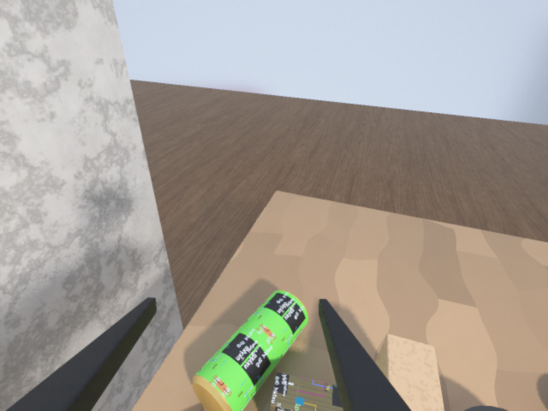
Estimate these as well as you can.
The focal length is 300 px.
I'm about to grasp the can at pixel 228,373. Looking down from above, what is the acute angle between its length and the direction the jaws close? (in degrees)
54
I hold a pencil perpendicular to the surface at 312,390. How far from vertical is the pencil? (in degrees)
0
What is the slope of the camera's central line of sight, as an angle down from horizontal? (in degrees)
33
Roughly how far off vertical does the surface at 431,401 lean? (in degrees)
90
